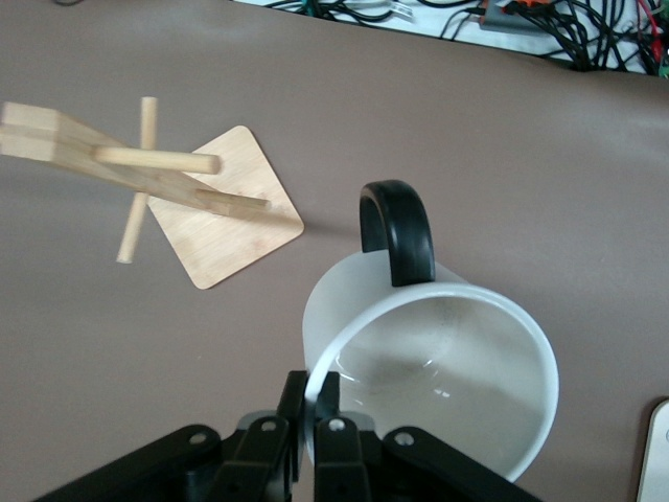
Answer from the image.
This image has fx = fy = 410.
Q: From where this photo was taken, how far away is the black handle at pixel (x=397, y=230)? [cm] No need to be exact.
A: 14
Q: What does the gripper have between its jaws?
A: The gripper is holding the rim of a white mug.
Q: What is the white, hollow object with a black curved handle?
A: A mug
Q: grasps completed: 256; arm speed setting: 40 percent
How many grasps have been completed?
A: 256 grasps have been completed.
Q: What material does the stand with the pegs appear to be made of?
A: Light-coloured wood
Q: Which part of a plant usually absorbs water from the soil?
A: The roots
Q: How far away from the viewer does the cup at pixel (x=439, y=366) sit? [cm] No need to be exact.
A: 21
